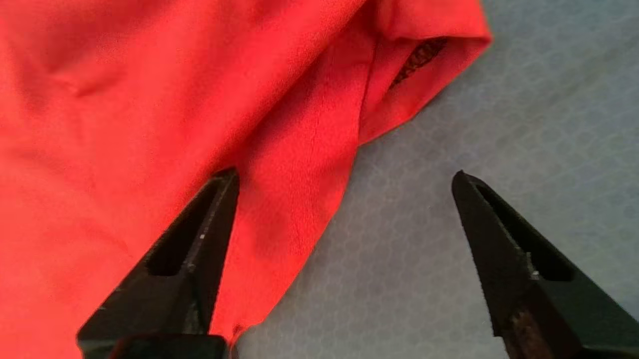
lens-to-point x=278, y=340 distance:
16.2cm
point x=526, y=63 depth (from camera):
11.9cm
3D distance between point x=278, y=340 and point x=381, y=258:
6.8cm
